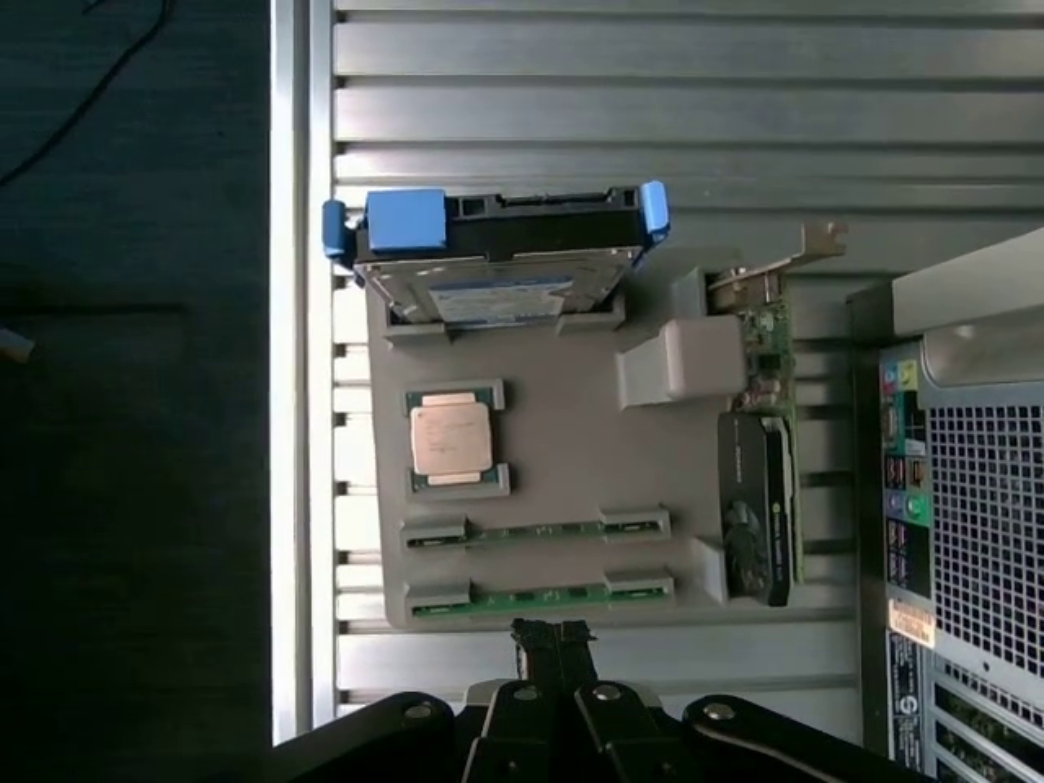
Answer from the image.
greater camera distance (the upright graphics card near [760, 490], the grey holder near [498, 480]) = grey holder
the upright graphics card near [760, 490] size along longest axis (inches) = 3.5
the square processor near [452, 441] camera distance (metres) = 0.350
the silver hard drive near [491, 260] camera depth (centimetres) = 22.1
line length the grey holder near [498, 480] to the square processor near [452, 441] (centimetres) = 3.3
